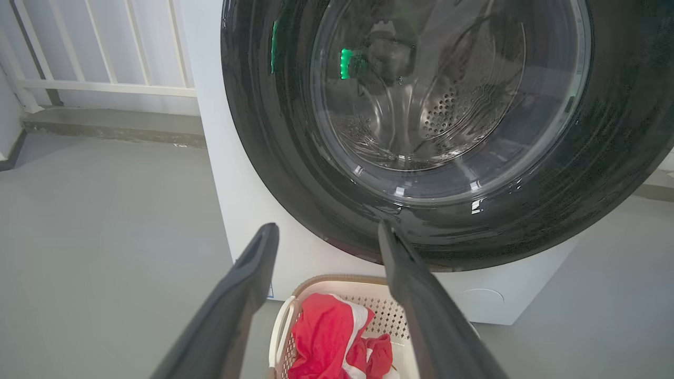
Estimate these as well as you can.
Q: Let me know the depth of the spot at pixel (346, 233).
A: 14.4 inches
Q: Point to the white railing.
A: (105, 85)
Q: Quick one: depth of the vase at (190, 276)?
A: No vase in this image
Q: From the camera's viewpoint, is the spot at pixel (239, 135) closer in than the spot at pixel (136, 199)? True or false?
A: True
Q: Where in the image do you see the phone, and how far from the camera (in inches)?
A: Not in view
